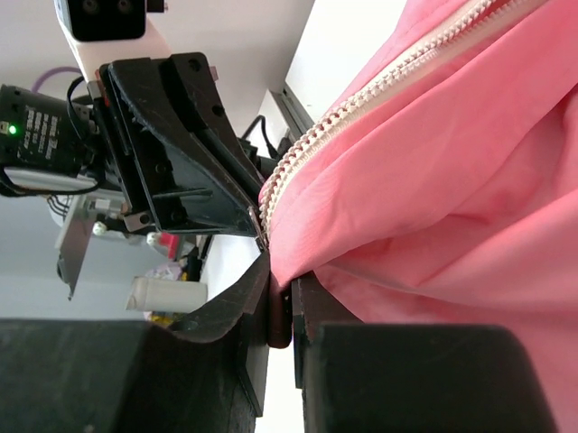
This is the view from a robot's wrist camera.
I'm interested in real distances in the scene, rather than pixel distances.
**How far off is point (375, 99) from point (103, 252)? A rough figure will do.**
2491 millimetres

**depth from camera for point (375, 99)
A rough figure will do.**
About 130 millimetres from the camera.

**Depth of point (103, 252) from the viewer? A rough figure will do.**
2254 millimetres from the camera.

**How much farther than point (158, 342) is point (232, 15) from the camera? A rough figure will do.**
600 millimetres behind.

